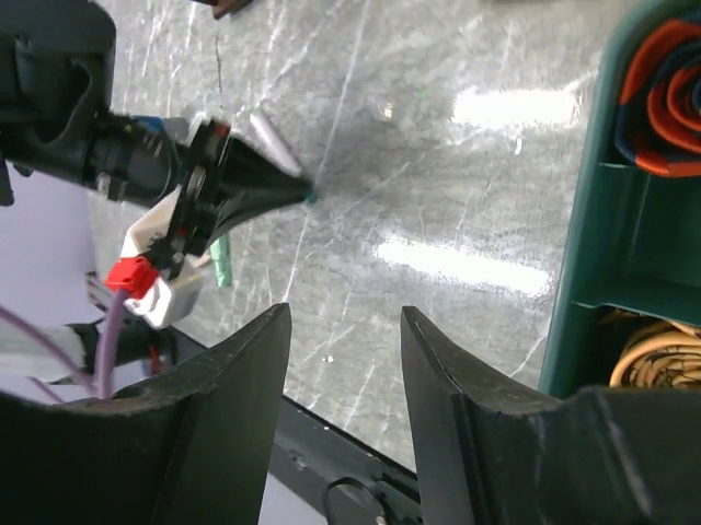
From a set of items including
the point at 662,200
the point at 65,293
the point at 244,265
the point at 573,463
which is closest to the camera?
the point at 573,463

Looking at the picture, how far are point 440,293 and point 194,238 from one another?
0.18 meters

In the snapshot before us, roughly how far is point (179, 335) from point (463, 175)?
52.6 cm

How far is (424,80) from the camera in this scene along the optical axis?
303 millimetres

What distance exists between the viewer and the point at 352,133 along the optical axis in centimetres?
35.6

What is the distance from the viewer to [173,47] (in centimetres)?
51.9

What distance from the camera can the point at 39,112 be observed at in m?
0.24

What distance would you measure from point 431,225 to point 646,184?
139mm

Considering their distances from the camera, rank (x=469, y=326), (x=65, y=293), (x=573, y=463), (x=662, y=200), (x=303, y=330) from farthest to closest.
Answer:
(x=65, y=293)
(x=303, y=330)
(x=469, y=326)
(x=662, y=200)
(x=573, y=463)

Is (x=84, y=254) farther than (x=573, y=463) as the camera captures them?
Yes

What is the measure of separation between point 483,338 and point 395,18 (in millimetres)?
240

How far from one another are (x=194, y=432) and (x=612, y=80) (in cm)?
18.0

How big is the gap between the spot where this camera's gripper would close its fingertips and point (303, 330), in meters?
0.31

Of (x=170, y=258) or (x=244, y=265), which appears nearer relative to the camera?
(x=170, y=258)

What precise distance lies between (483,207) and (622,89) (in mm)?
130

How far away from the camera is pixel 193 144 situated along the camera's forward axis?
0.30 meters

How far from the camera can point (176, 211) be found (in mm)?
275

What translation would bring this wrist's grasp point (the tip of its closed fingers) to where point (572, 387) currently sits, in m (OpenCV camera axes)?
(0.114, 0.047, 0.069)

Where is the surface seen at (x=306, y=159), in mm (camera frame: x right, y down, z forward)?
(-48, -94, 398)

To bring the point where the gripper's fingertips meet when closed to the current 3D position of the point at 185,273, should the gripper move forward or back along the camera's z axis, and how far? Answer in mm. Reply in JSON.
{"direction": "forward", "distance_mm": 111}

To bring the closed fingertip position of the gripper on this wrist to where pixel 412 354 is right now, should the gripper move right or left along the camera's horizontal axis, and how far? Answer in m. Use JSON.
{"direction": "right", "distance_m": 0.019}

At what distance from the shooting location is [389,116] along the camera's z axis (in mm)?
328

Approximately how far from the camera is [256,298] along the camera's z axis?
1.619ft

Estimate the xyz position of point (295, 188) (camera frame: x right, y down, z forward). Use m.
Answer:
(-0.055, -0.062, 0.374)

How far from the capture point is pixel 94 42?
0.23 m

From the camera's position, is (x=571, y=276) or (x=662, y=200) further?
(x=662, y=200)

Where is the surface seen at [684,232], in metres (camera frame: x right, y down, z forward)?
(0.165, -0.014, 0.216)
